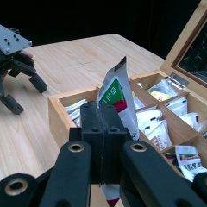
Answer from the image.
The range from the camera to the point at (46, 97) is 0.38 meters.
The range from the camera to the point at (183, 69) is 0.36 meters.
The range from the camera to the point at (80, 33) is 1.36 meters.
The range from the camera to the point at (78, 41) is 0.64 meters.
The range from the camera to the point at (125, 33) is 1.60 meters.
